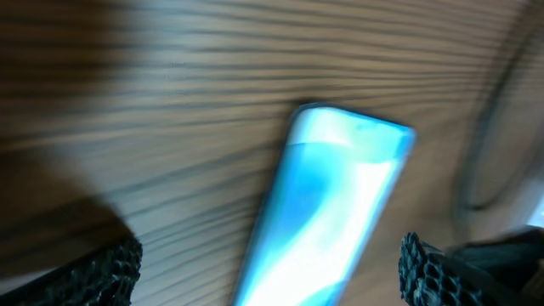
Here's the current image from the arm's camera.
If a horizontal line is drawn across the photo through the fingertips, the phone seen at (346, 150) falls above it.
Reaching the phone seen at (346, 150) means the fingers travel 34 mm to the right, 19 mm up and 42 mm forward.
